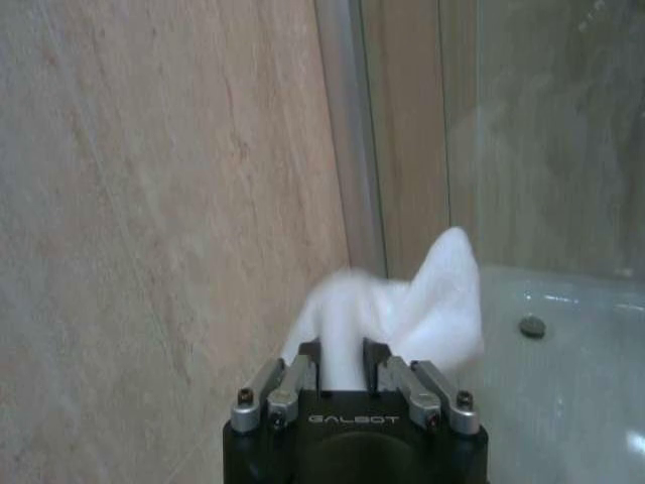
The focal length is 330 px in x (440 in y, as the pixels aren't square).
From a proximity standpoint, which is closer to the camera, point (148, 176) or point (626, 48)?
point (148, 176)

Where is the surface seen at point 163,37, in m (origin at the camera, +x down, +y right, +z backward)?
(-0.108, -0.114, -0.224)

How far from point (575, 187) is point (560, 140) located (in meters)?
0.12

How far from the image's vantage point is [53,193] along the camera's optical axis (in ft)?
0.60

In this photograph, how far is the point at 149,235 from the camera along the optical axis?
0.23 m

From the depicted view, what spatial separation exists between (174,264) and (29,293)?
83 mm

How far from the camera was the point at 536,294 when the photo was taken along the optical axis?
3.435ft

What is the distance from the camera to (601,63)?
862mm

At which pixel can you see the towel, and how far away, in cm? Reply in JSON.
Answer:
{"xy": [403, 308], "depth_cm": 22.3}

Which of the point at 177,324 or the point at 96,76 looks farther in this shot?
the point at 177,324

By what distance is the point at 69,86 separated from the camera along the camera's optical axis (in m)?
0.18

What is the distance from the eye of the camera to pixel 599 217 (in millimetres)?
969

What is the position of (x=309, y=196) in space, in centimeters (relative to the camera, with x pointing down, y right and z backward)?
(-4.2, -1.9, -37.0)

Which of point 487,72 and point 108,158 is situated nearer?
point 108,158

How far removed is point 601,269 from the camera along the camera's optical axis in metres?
1.01

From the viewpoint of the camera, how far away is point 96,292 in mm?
203

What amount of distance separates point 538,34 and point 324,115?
34.83 inches

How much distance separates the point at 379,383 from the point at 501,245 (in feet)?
3.84
